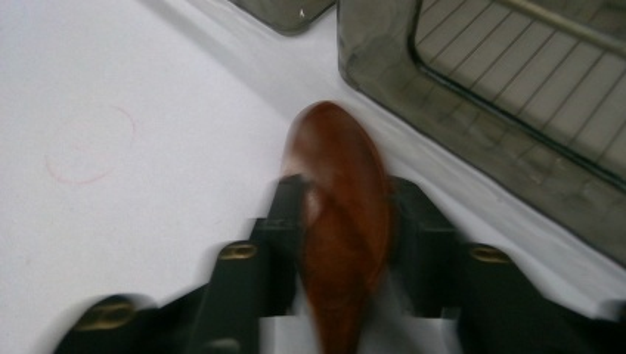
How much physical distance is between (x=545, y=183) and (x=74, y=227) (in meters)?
0.17

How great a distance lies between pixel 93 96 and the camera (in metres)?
0.15

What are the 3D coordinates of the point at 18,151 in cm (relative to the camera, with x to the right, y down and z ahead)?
(-13.0, -1.1, 14.1)

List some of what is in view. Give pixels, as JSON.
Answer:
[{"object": "brown wooden spoon", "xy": [340, 214]}]

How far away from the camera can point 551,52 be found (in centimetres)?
13.6

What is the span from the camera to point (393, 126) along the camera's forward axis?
0.13 metres

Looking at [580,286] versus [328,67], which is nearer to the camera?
[580,286]

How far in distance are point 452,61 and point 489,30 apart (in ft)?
0.08

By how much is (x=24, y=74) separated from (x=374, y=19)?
0.579ft

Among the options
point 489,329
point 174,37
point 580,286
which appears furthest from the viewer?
point 174,37

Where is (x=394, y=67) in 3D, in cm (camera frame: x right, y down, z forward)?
(2.8, -3.7, 10.8)

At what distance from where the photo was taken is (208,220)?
118 mm

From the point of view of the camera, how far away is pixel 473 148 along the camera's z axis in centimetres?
10.9

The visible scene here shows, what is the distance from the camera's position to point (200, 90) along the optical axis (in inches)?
5.73

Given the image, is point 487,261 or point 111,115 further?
point 111,115

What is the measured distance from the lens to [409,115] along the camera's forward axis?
4.79 inches

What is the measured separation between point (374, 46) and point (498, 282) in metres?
0.08

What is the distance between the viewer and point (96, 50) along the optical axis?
0.16m
